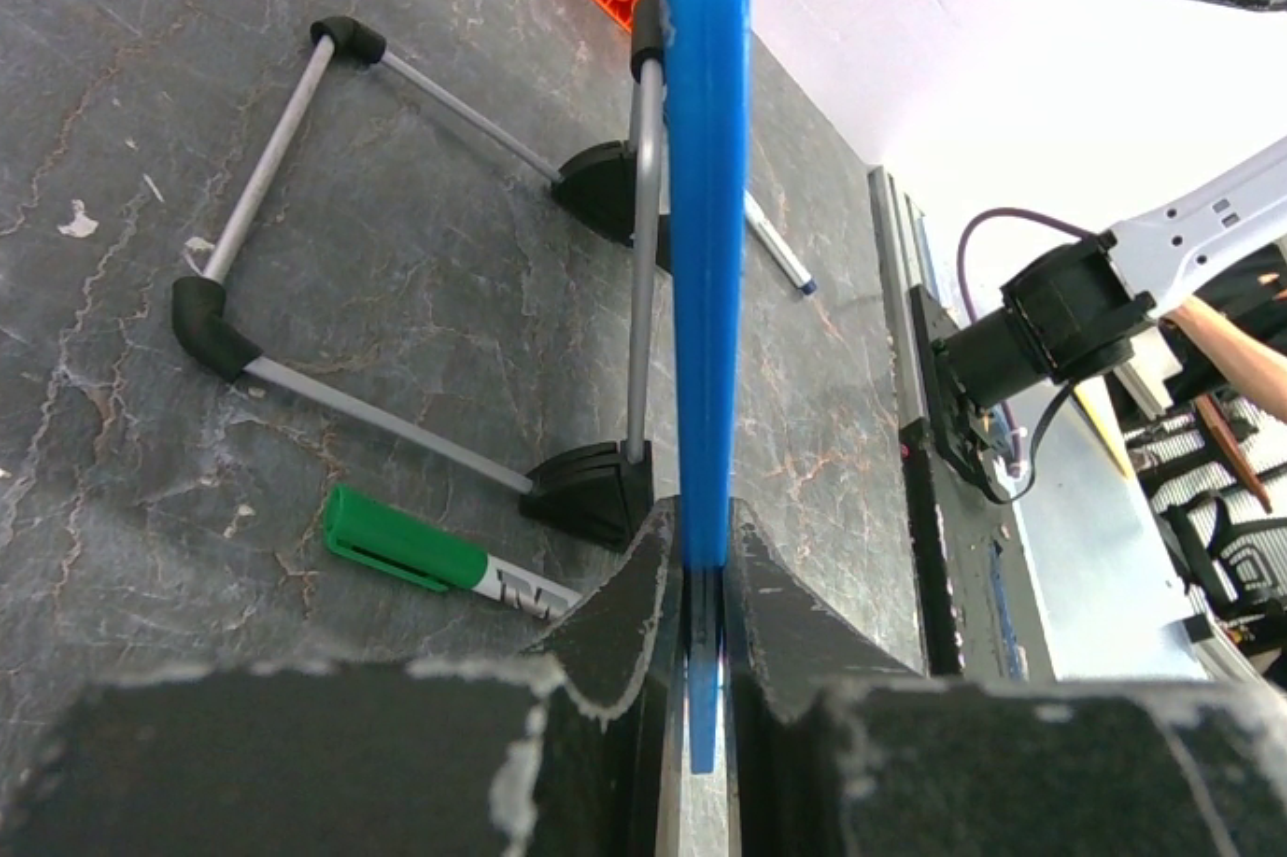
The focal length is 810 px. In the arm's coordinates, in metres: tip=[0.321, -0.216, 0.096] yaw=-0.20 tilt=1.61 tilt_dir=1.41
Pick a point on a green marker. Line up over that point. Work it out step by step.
Green marker: pixel (381, 538)
Where the gripper would land: (451, 671)
Error right in the image ≈ -0.030 m
Error up in the image ≈ 0.021 m
Image right, in the arm's axes = (cos(yaw), sin(yaw)) = (cos(-0.20), sin(-0.20)) = (0.980, -0.199)
Image up, in the arm's axes = (-sin(yaw), cos(yaw)) = (0.199, 0.980)
Move = error right * image right + error up * image up = -0.030 * (0.980, -0.199) + 0.021 * (0.199, 0.980) = (-0.025, 0.027) m
Target = tip + move = (0.321, -0.216) + (-0.025, 0.027) = (0.296, -0.189) m
Length of the move = sqrt((-0.025)^2 + 0.027^2) = 0.037 m
Lined up before moving (within 0.02 m)? 0.037 >= 0.02, so no
